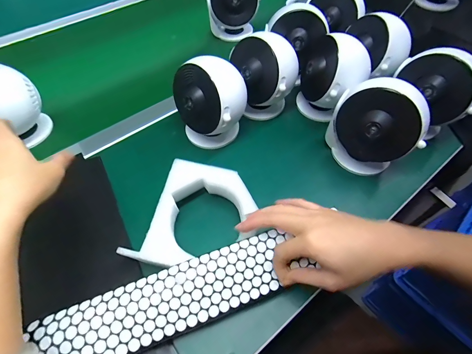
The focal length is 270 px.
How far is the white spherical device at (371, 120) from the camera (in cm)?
36.3
